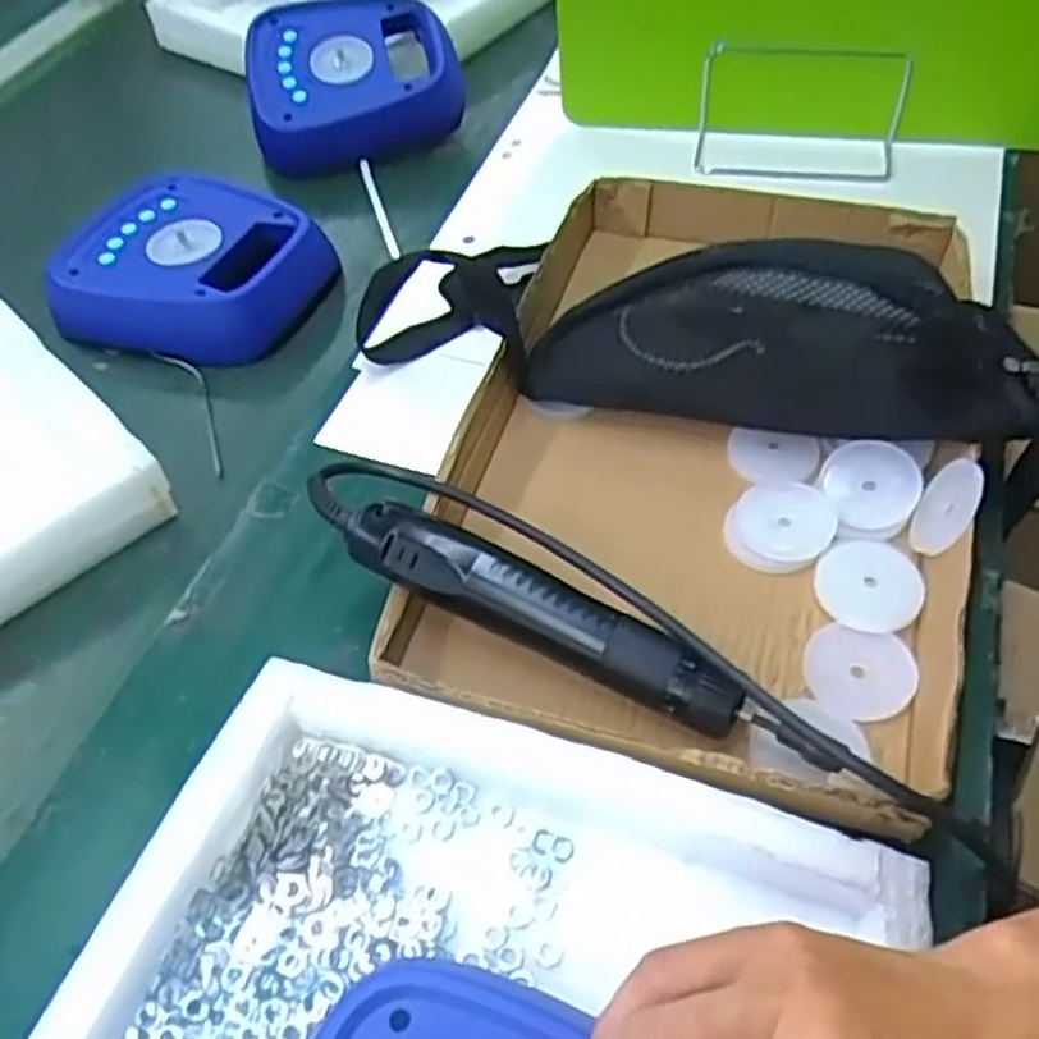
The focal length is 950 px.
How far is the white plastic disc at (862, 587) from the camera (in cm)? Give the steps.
Opposite edges: (813, 587), (925, 587)
Real size ≈ 5.7 cm
Size in pixels = 925 − 813 = 112 px
Depth = focal length × real size / size in pixels = 950 × 5.7 / 112 = 48.3 cm
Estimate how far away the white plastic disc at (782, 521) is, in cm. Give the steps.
Opposite edges: (727, 521), (838, 521)
Real size ≈ 6.0 cm
Size in pixels = 838 − 727 = 111 px
Depth = focal length × real size / size in pixels = 950 × 6.0 / 111 = 51.4 cm
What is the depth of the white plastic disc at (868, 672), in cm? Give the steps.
Opposite edges: (803, 674), (919, 674)
Real size ≈ 5.5 cm
Size in pixels = 919 − 803 = 116 px
Depth = focal length × real size / size in pixels = 950 × 5.5 / 116 = 45.0 cm
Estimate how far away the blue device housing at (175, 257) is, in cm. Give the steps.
Opposite edges: (60, 246), (323, 296)
Real size ≈ 18.8 cm
Size in pixels = √((323 − 60)² + (296 − 246)²) = 268 px
Depth = focal length × real size / size in pixels = 950 × 18.8 / 268 = 66.6 cm
